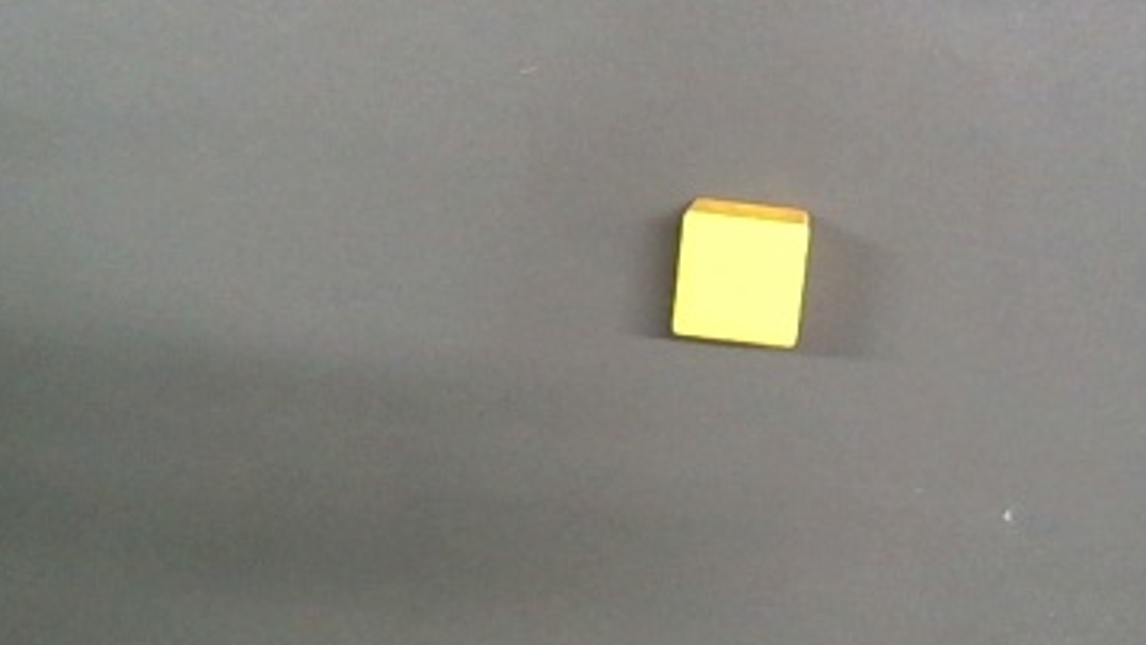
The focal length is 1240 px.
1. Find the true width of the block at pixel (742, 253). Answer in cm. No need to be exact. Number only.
5
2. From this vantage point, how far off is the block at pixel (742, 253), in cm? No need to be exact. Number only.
49
